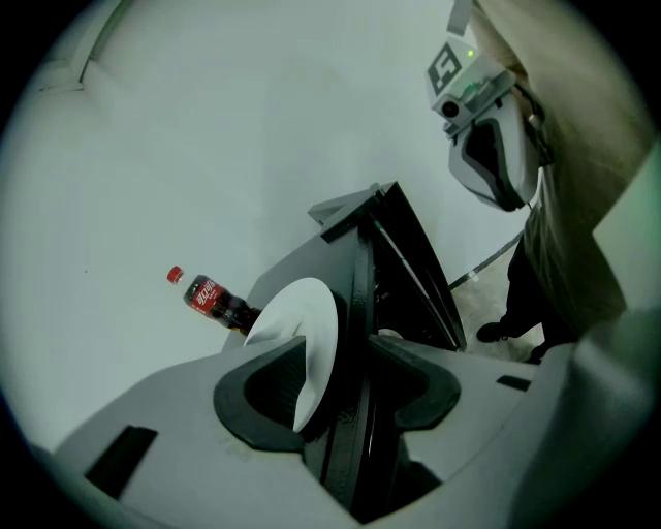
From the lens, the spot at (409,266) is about 0.262 m away.
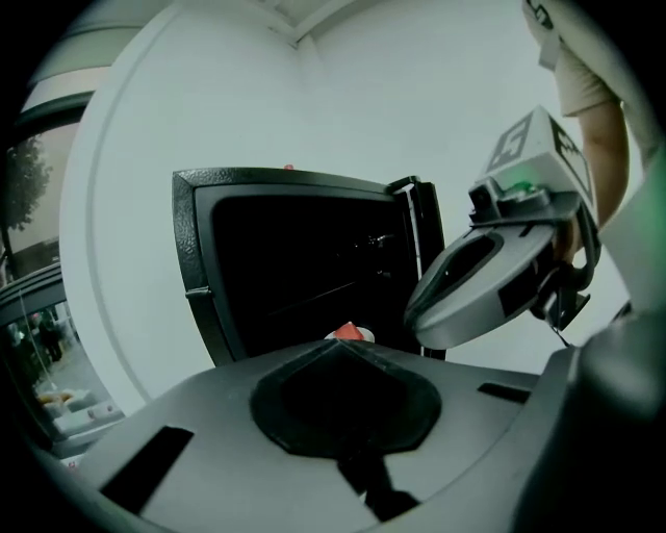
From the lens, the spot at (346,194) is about 0.200 m away.
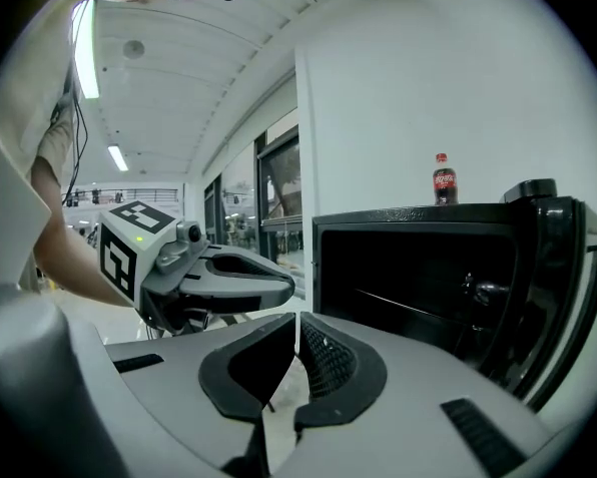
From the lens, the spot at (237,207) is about 2.063 m away.
